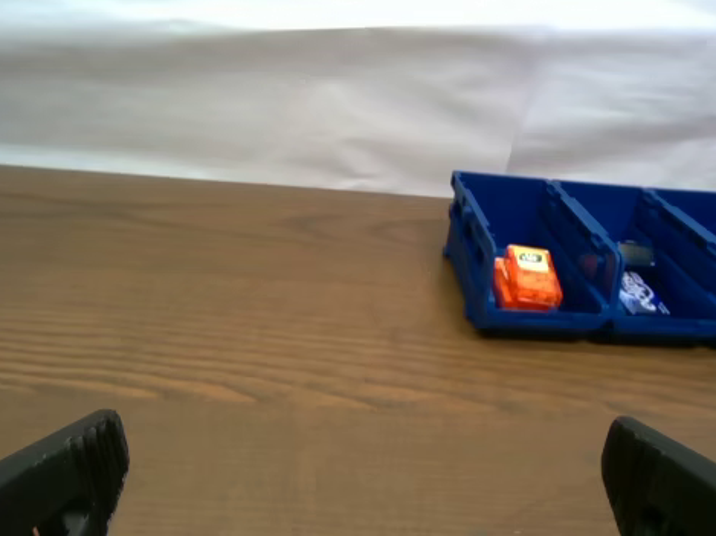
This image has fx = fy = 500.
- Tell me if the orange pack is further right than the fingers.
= yes
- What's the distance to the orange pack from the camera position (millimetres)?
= 393
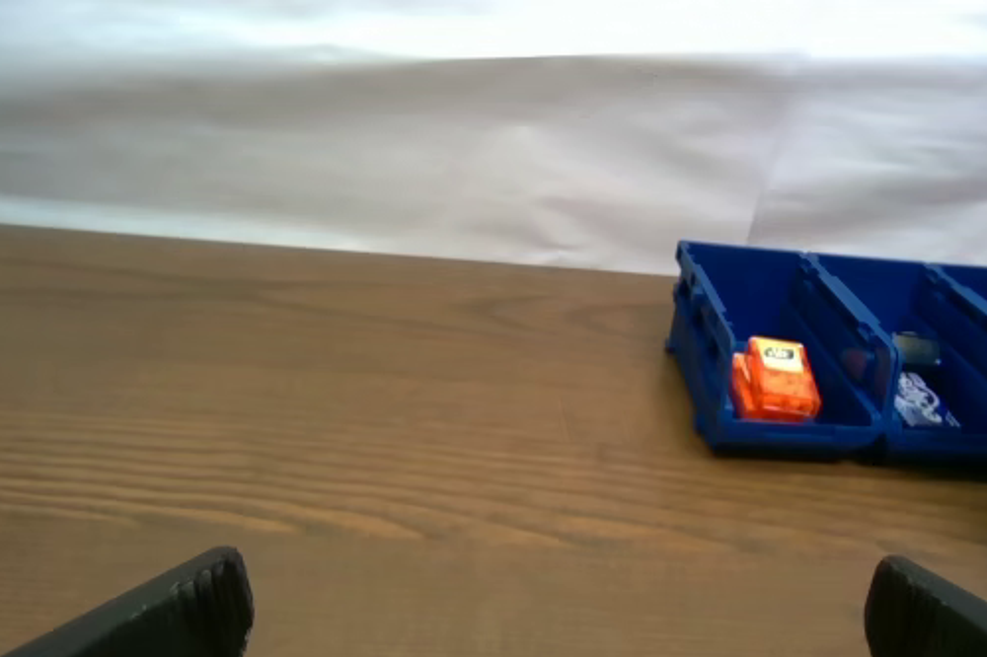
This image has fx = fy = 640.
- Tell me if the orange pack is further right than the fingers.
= yes
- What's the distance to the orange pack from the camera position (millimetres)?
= 388
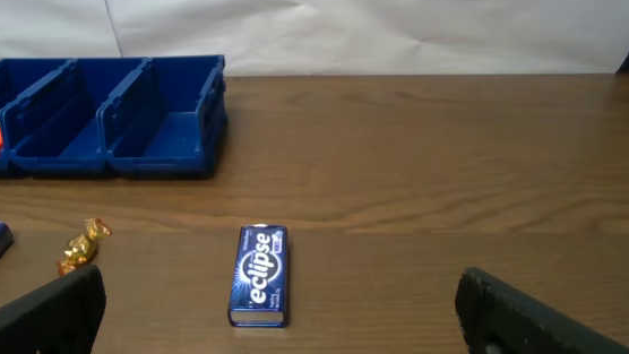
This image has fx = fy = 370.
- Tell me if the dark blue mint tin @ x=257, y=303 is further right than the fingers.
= no
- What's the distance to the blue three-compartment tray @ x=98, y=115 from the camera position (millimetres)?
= 357
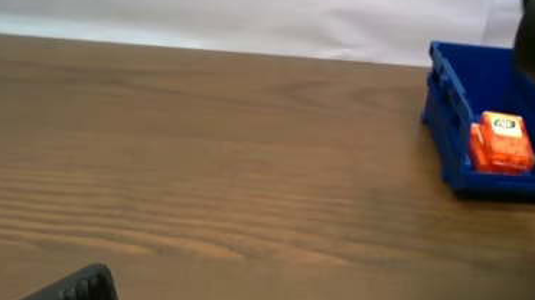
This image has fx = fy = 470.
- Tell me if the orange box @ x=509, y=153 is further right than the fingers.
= yes
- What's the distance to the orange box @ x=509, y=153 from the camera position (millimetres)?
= 385
